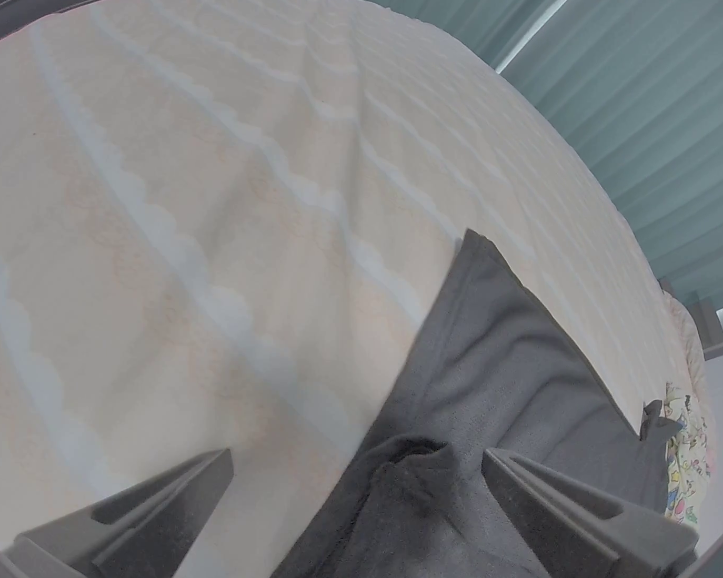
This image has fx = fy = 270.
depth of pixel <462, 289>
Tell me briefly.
From the viewpoint of this photo, pixel <462, 289> is 16.0 cm away.
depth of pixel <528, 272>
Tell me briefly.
From the viewpoint of this photo, pixel <528, 272> is 22.4 cm away.
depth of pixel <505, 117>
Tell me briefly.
From the viewpoint of this photo, pixel <505, 117> is 46.6 cm away.
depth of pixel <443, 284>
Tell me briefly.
From the viewpoint of this photo, pixel <443, 284> is 16.3 cm away.
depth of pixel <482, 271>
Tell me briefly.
From the viewpoint of this photo, pixel <482, 271> is 17.0 cm away.
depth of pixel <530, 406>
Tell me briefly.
From the viewpoint of this photo, pixel <530, 406> is 14.6 cm away.
